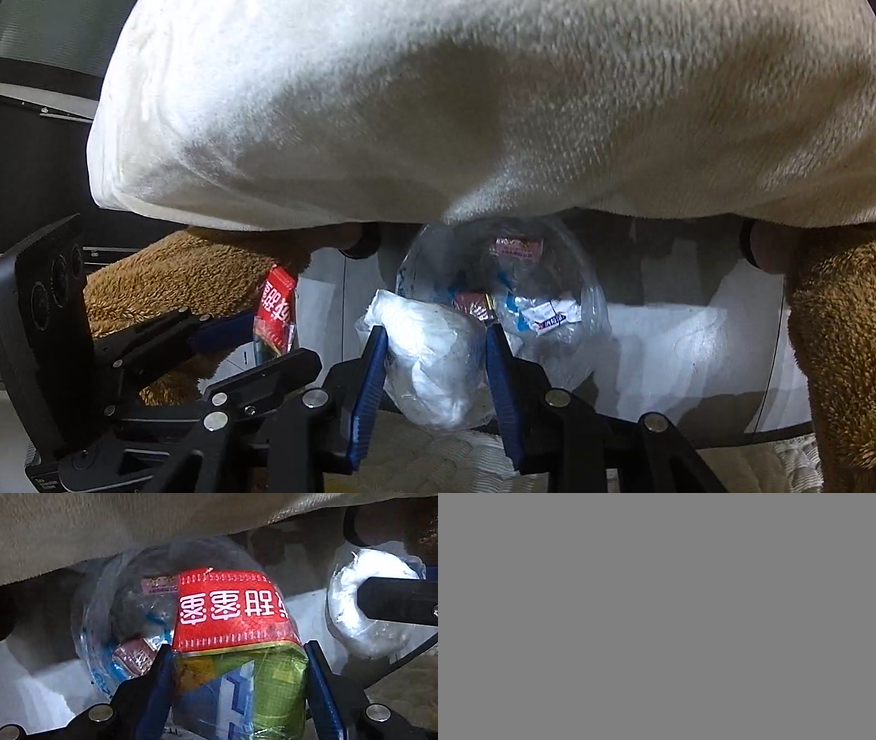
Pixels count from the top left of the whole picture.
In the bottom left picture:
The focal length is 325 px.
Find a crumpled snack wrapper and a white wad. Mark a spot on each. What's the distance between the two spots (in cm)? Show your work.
Crumpled snack wrapper: at (235, 637), depth: about 10.3 cm
White wad: at (346, 600), depth: about 13.8 cm
Difference across the image: about 5.0 cm
Depth difference = 13.8 - 10.3 = 3.5 cm
Total distance = sqrt(difference across the image^2 + depth difference^2) = sqrt(5.0^2 + 3.5^2) = 6.1 cm
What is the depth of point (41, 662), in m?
0.419
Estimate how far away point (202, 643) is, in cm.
10.6
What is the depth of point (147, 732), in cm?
7.7
